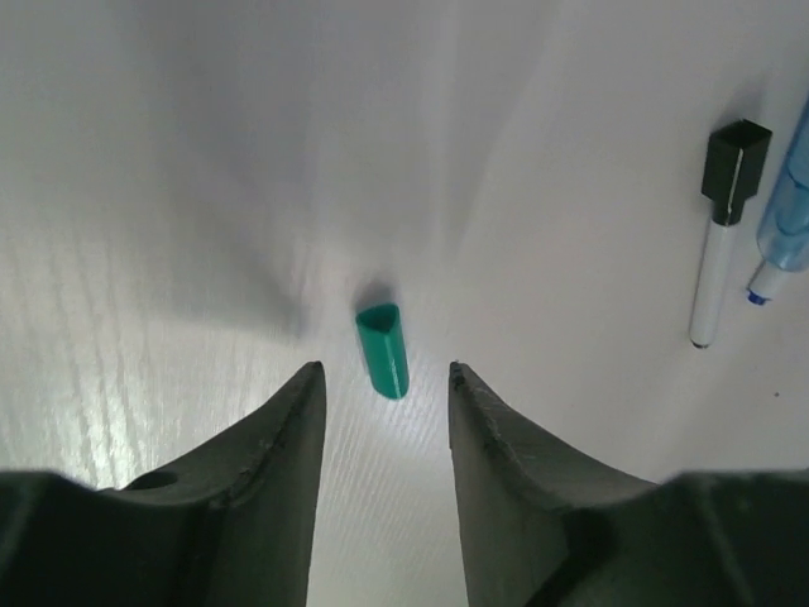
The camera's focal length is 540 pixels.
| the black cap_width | 1.7 cm. |
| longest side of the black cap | 3.3 cm. |
